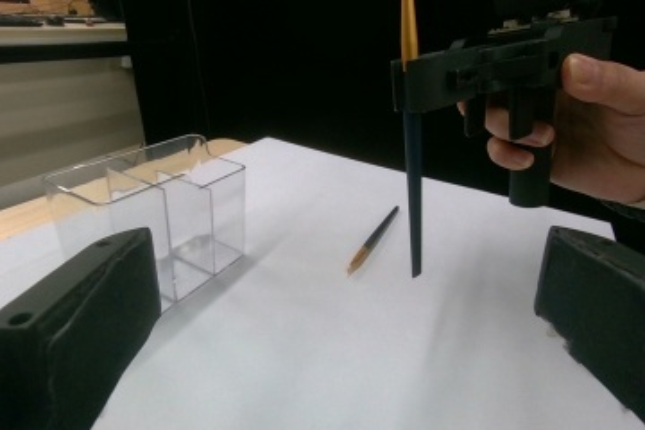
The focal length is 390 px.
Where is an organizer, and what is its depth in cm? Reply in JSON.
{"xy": [163, 187], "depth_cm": 23.5}
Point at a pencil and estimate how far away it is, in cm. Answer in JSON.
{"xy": [369, 244], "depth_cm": 37.2}
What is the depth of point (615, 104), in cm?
20.0
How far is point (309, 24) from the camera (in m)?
1.073
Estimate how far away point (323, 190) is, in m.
0.490
